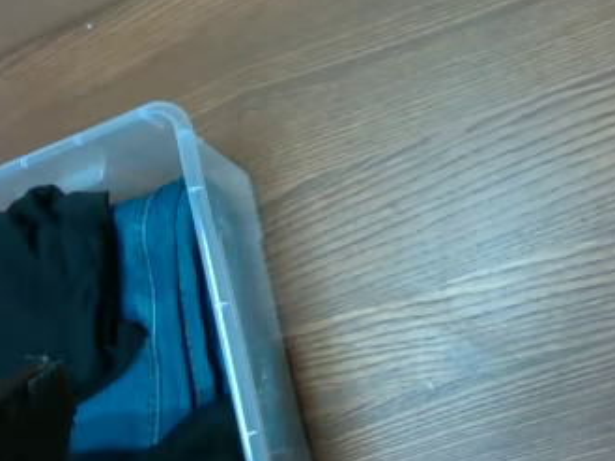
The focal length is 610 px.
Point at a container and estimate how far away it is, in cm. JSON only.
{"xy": [143, 150], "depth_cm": 46.7}
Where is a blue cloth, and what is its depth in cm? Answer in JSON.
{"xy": [172, 381], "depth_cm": 45.7}
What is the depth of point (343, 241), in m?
0.515
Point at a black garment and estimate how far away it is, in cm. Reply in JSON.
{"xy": [40, 258], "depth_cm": 45.5}
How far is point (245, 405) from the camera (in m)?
0.372
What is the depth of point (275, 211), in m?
0.538
